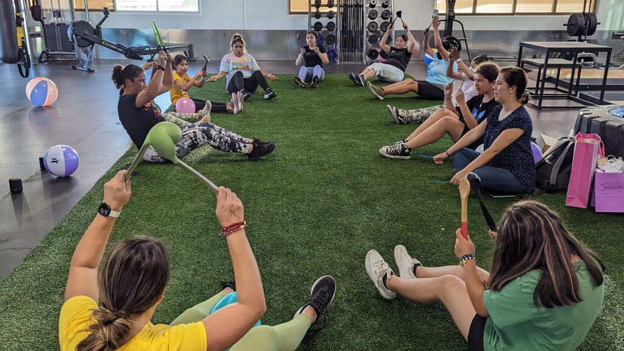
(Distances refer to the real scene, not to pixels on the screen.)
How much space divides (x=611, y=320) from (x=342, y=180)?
7.20 ft

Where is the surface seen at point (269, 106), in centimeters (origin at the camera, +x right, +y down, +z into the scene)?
(-57, -93, 673)

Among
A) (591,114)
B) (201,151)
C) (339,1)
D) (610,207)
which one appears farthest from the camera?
(339,1)

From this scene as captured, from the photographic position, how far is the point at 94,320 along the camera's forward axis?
127 centimetres

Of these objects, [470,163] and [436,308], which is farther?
[470,163]

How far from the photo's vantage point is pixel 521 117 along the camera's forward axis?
3447 mm

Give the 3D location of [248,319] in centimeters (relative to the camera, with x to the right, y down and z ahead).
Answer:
(-17, 38, 132)

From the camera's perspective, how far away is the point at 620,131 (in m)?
3.65

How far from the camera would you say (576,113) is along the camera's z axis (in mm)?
6516

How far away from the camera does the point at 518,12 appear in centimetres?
1188

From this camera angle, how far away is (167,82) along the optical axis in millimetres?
4199

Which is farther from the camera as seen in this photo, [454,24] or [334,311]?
[454,24]

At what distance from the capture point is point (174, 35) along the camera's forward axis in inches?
468

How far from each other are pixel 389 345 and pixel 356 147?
295 cm

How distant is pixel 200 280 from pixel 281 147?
8.06 ft

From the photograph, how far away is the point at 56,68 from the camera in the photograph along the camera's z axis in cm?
1016

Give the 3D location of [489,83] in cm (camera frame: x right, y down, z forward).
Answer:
(145, -75, 404)

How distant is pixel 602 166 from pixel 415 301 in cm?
200

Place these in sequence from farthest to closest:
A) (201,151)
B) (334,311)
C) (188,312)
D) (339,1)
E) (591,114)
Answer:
(339,1) > (201,151) > (591,114) > (334,311) > (188,312)

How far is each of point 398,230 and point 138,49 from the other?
9.11m

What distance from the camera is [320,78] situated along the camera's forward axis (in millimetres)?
8438

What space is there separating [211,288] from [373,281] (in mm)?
835

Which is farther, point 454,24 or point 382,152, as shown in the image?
point 454,24
